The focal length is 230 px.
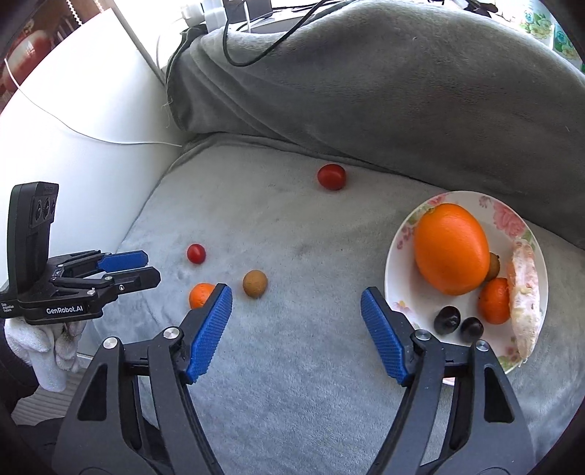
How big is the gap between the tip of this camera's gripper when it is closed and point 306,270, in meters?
0.093

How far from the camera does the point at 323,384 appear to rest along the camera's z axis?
0.162 meters

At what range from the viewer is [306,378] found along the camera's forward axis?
0.553 ft

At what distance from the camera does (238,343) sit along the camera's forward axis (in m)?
0.202

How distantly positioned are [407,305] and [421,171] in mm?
148

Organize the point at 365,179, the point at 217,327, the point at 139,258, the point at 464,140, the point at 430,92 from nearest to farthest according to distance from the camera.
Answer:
1. the point at 217,327
2. the point at 430,92
3. the point at 464,140
4. the point at 139,258
5. the point at 365,179

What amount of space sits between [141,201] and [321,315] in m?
0.407

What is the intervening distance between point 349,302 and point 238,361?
0.123 m

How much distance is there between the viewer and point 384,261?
0.662 feet

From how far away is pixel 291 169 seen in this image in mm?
295

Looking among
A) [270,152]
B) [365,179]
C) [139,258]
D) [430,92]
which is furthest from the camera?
[270,152]

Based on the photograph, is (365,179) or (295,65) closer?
(295,65)

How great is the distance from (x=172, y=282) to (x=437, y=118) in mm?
350

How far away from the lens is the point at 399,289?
164 millimetres

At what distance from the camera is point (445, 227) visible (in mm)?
134

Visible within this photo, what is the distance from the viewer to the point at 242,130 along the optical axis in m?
0.340

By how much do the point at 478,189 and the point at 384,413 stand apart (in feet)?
0.807

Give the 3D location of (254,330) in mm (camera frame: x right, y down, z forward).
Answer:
(-39, 99, 206)

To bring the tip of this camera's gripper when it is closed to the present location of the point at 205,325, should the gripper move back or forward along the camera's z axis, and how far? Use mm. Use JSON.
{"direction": "back", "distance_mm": 52}

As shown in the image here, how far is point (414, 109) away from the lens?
15.0 centimetres

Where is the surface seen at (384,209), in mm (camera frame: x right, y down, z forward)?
(97, -23, 226)

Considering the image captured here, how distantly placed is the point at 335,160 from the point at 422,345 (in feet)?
0.861

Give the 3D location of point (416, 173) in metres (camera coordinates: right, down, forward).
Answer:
(0.140, -0.065, 0.223)

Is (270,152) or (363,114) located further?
(270,152)

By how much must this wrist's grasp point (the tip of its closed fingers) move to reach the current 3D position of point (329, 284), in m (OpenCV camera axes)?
(0.033, 0.014, 0.079)

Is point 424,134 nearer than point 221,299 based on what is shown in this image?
No

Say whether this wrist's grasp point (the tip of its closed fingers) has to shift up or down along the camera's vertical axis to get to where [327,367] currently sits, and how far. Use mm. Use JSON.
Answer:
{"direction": "down", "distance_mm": 83}
